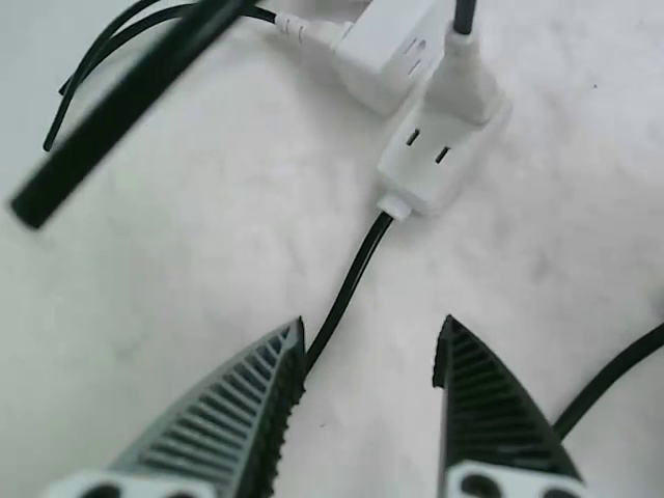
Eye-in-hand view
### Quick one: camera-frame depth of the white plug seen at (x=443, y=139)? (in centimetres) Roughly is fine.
Approximately 14 cm.

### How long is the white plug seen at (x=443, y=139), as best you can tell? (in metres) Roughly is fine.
0.05 m end to end.

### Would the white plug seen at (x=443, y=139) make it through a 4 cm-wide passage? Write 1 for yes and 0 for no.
1

